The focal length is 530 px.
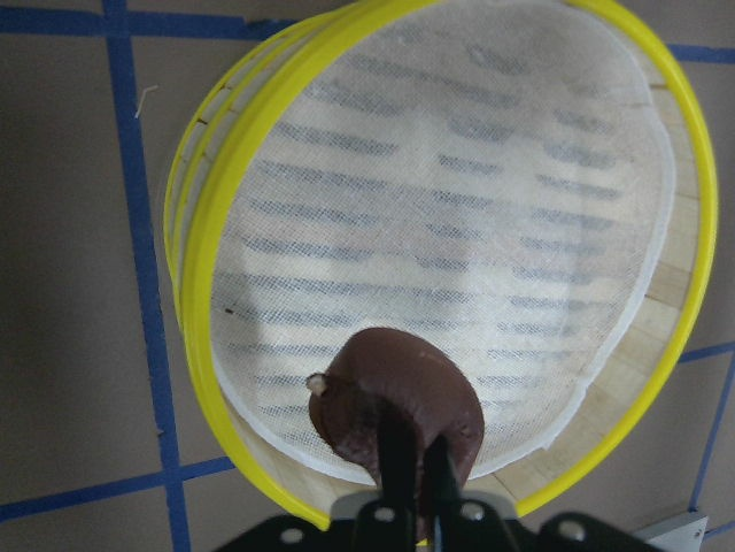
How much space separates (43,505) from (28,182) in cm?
17.5

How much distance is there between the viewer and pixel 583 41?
196mm

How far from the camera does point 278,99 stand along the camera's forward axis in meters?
0.15

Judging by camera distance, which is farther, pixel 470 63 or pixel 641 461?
pixel 641 461

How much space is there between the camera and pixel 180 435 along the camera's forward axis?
30.3 centimetres

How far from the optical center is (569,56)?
0.669 feet

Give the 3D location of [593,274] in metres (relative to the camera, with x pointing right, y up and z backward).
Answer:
(0.108, 0.000, -0.260)

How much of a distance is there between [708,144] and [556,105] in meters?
0.07

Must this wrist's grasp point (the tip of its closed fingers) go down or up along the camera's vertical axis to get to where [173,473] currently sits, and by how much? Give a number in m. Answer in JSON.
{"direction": "down", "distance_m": 0.057}

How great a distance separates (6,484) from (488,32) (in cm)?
31.7

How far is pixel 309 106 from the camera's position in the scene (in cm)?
18.0

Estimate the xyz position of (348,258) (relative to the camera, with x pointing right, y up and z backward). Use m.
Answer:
(-0.010, 0.007, -0.211)

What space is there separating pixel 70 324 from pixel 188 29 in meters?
0.15

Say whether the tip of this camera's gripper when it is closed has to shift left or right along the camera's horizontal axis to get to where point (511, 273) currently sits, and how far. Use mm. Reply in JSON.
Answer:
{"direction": "right", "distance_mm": 52}

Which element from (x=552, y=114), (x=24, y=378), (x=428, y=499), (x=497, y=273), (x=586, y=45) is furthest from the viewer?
(x=24, y=378)

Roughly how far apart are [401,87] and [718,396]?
473 mm

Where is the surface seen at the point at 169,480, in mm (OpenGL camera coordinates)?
(-119, -120, -310)

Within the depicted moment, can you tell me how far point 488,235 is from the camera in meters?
0.23

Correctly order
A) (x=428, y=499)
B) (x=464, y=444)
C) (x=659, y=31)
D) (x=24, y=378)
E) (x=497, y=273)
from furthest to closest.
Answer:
1. (x=659, y=31)
2. (x=24, y=378)
3. (x=497, y=273)
4. (x=464, y=444)
5. (x=428, y=499)

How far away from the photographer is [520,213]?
23.5cm

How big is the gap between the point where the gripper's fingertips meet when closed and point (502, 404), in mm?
115

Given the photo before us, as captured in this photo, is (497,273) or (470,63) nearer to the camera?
(470,63)

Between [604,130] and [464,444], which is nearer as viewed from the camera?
[464,444]

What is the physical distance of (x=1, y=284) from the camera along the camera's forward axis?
244 millimetres

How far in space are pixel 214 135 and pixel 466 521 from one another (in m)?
0.14

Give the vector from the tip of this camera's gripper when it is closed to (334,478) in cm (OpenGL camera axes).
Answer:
(-2.8, -2.8, -6.5)

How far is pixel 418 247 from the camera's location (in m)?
0.22
